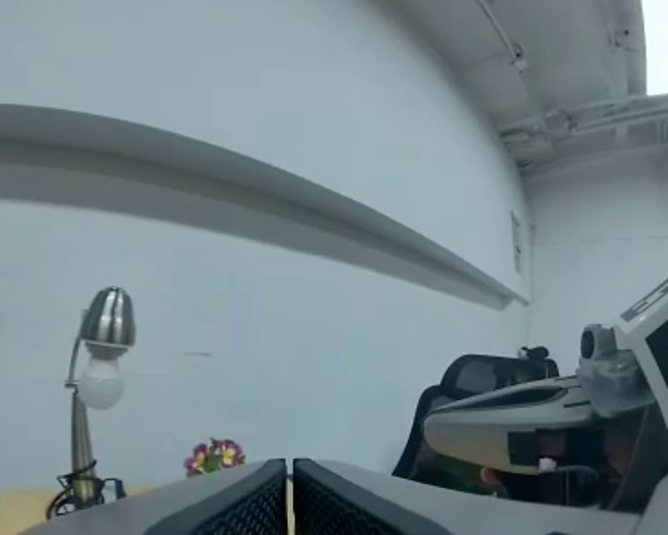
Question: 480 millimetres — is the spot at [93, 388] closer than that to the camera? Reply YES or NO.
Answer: YES.

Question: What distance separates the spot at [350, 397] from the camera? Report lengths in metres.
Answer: Around 1.004 metres.

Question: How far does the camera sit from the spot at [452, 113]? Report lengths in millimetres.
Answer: Around 1777 millimetres.

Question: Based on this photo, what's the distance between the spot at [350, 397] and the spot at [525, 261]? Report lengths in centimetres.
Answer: Around 268.4 centimetres.

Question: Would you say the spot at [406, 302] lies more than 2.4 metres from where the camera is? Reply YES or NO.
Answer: NO.

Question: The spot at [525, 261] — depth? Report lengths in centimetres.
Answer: Around 273.7 centimetres.

